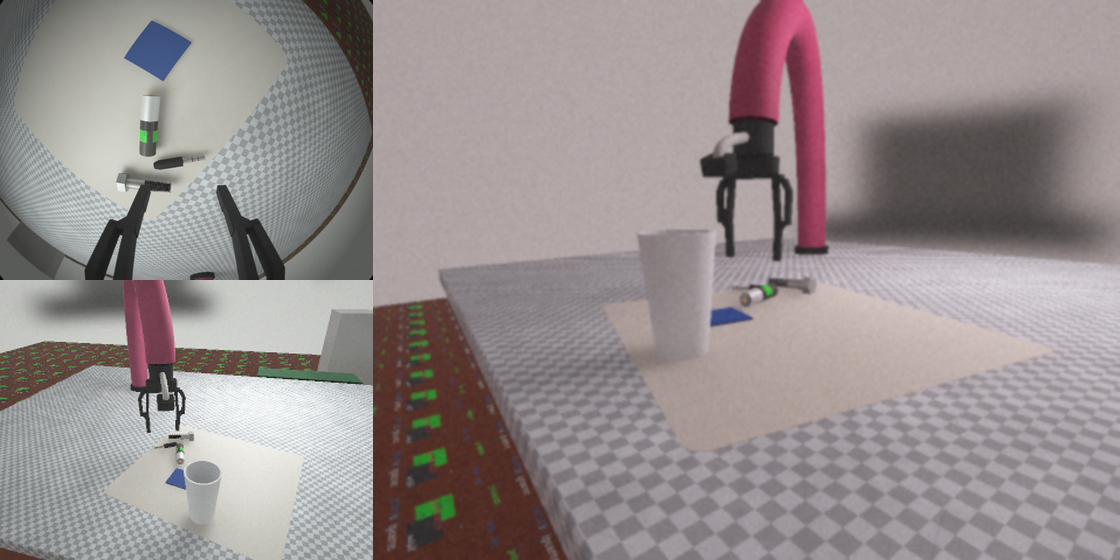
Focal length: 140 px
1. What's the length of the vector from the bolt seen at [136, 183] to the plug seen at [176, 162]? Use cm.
6.3
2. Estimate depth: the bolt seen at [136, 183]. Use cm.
17.8
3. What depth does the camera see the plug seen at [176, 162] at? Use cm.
17.7
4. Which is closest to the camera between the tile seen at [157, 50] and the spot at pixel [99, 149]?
tile seen at [157, 50]
